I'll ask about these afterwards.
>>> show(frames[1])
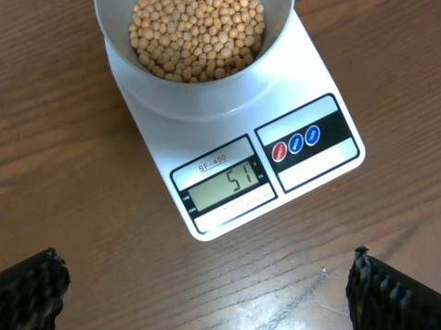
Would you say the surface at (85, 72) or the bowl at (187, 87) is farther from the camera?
the surface at (85, 72)
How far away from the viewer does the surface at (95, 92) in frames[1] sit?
255 millimeters
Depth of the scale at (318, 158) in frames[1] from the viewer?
236 millimeters
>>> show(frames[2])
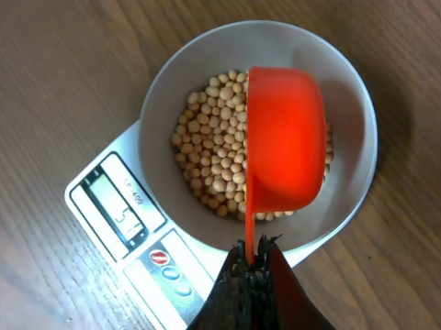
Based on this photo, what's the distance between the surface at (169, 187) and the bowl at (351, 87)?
110 millimeters
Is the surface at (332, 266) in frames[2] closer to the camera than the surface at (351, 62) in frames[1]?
yes
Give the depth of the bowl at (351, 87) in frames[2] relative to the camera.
144 millimeters
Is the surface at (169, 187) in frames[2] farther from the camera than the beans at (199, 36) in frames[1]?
no
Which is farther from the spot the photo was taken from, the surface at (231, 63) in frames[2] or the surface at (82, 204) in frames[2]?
the surface at (82, 204) in frames[2]
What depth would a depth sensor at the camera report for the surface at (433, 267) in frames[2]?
203 millimeters
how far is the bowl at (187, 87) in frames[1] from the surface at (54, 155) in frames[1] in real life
139 millimeters
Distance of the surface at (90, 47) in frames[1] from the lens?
259 millimeters
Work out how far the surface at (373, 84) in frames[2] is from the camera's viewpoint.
216 millimeters
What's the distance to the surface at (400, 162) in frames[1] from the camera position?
252 millimeters
